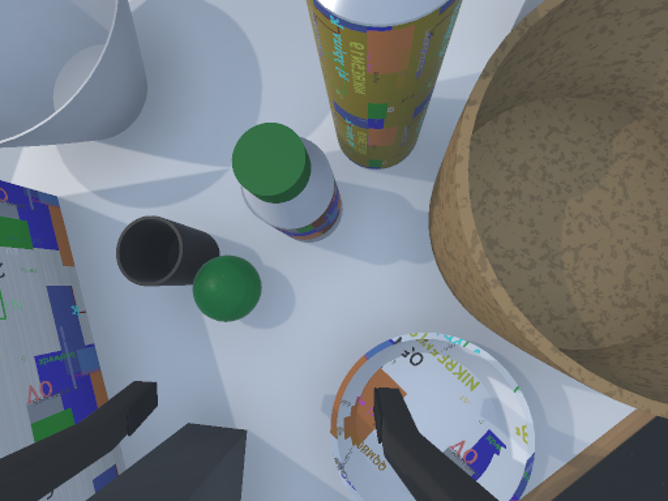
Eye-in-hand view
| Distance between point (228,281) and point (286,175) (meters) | 0.082m |
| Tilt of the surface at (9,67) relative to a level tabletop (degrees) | 63 degrees |
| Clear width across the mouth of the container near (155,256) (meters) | 0.035m |
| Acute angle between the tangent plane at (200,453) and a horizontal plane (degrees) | 90 degrees |
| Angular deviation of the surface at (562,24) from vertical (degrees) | 2 degrees |
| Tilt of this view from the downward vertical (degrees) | 8 degrees |
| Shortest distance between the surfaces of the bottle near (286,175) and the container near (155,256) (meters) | 0.043m |
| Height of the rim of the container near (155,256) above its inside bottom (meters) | 0.045m |
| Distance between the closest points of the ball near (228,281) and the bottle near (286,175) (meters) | 0.027m |
